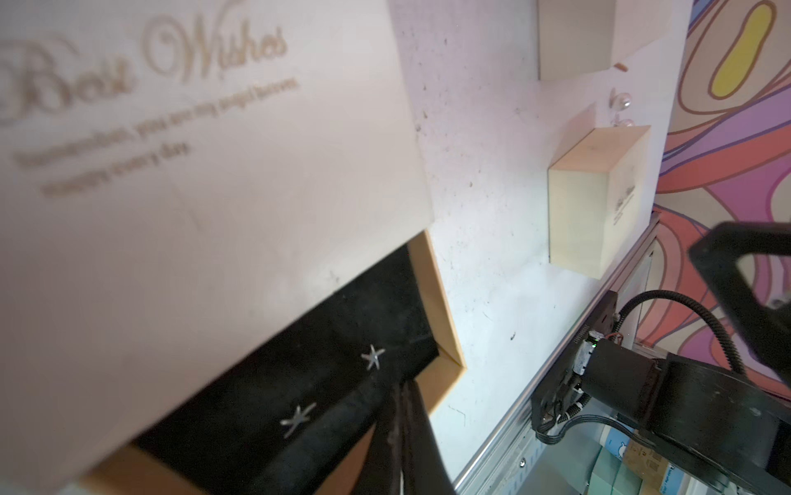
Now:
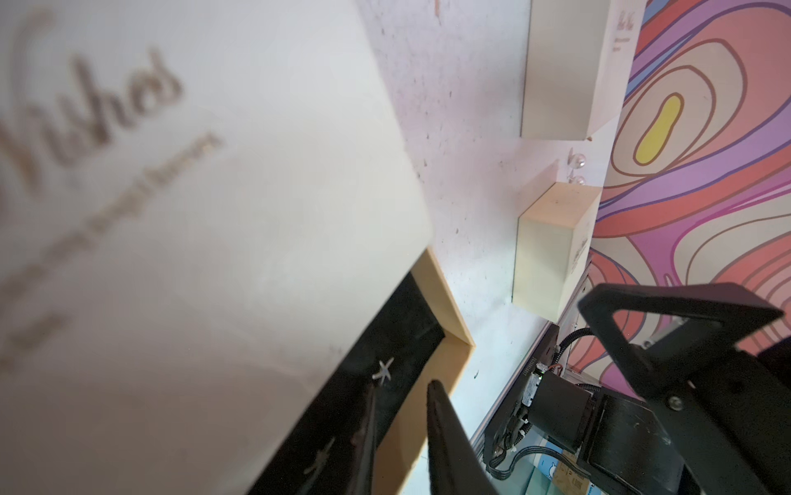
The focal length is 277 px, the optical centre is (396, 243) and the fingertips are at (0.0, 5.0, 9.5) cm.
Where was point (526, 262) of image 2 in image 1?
[561, 218]
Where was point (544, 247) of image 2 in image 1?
[578, 198]
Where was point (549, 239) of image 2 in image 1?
[583, 188]
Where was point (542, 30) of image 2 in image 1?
out of view
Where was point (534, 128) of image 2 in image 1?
[551, 68]
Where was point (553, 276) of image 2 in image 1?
[591, 230]
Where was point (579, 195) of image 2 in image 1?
[620, 137]
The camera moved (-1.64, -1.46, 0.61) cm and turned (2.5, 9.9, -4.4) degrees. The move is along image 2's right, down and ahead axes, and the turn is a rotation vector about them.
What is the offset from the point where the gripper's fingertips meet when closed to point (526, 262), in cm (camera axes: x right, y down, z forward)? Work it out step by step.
Match in image 1: (561, 218)
Lens distortion: small
Without the rotation = (561, 218) rotated by (-2.5, -9.9, 4.4) degrees = (502, 242)
Parallax in x = 502 - 526 = -24 px
Pixels from centre = 502 - 396 = 106 px
Depth = (focal length * move right - pixels from centre * move ahead) / parallax = (277 * (-1.64) - 106 * 0.61) / (-24) = (-454.28 - 64.66) / (-24) = -518.94 / (-24) = 21.6 cm
Right of the camera = (x - centre x) * depth / focal length = (526 - 396) * 21.6 / 277 = 10.1 cm
Down from the camera = (y - centre y) * depth / focal length = (262 - 243) * 21.6 / 277 = 1.5 cm
Offset = (right, down, depth) - fingertips = (10.1, 1.5, 21.6) - (0.0, 5.0, 9.5) = (10.1, -3.5, 12.1) cm
Between the fingers? no
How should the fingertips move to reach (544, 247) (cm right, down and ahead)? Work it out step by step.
Match in image 1: (578, 198)
Lens distortion: small
Without the rotation = (578, 198) rotated by (-2.5, -9.9, 4.4) degrees = (517, 225)
Parallax in x = 517 - 544 = -27 px
Pixels from centre = 517 - 396 = 121 px
Depth = (focal length * move right - pixels from centre * move ahead) / parallax = (277 * (-1.64) - 121 * 0.61) / (-27) = (-454.28 - 73.81) / (-27) = -528.09 / (-27) = 19.6 cm
Right of the camera = (x - centre x) * depth / focal length = (544 - 396) * 19.6 / 277 = 10.5 cm
Down from the camera = (y - centre y) * depth / focal length = (247 - 243) * 19.6 / 277 = 0.3 cm
Offset = (right, down, depth) - fingertips = (10.5, 0.3, 19.6) - (0.0, 5.0, 9.5) = (10.5, -4.7, 10.1) cm
Between the fingers? no
